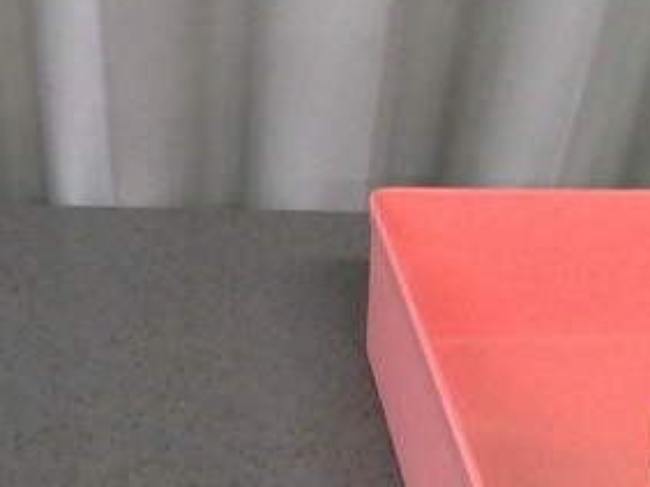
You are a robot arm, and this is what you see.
the empty bin at [598, 375] distance to camera ... 22.6 in
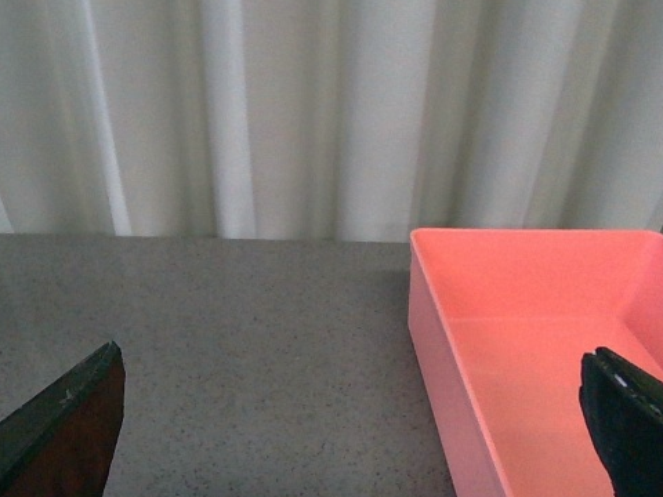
the point at [409, 180] distance to camera ... 26.3 in
